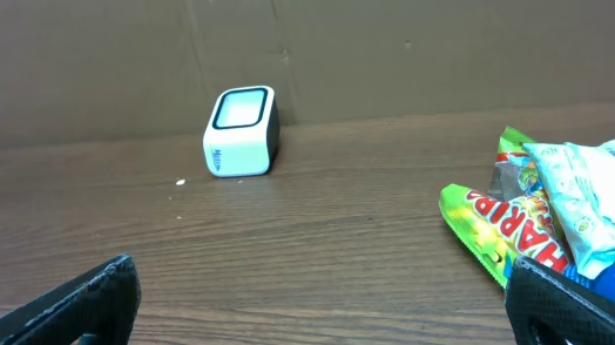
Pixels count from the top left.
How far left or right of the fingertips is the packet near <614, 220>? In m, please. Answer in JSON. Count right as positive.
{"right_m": 0.189}
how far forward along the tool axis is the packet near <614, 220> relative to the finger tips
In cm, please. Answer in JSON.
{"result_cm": 12.8}
